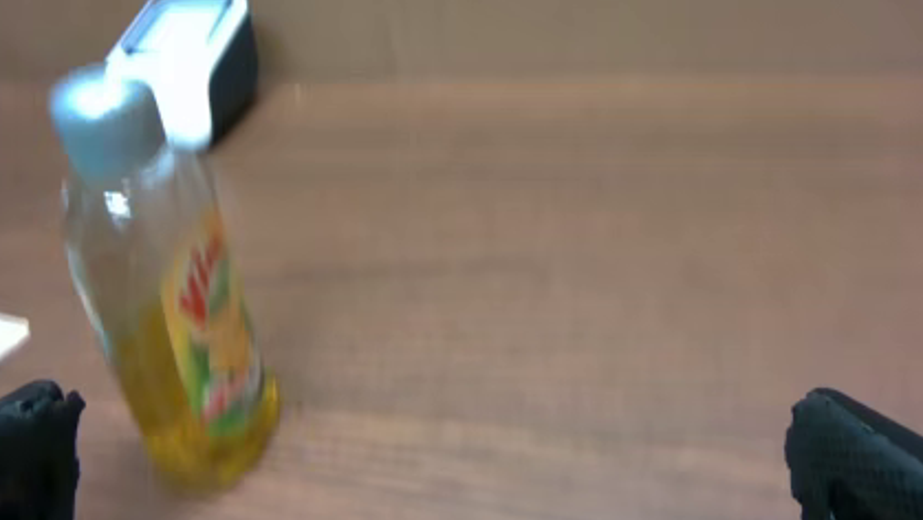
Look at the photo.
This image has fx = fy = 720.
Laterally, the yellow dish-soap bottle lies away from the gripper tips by 10.2 cm left.
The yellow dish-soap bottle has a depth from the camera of 23.5 cm.
